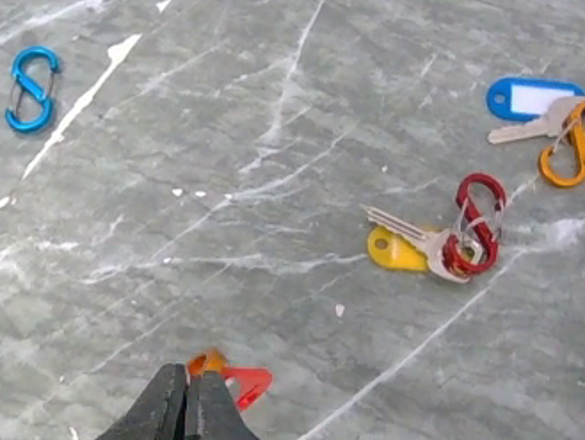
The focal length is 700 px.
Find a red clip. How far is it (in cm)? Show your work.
Pixel: (486, 230)
Endpoints: (457, 221), (501, 228)
Apparent size = √((501 − 457)² + (228 − 221)²) = 45 px
Actual size ≈ 1.9 cm
Distance = focal length × actual size ÷ apparent size = 700 × 1.9 ÷ 45 = 29.6 cm
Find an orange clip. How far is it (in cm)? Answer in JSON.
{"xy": [573, 134], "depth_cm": 32.5}
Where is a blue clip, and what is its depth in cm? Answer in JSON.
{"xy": [29, 88], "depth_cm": 34.9}
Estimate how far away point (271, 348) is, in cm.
29.6
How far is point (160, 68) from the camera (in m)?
0.357
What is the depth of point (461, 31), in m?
0.359
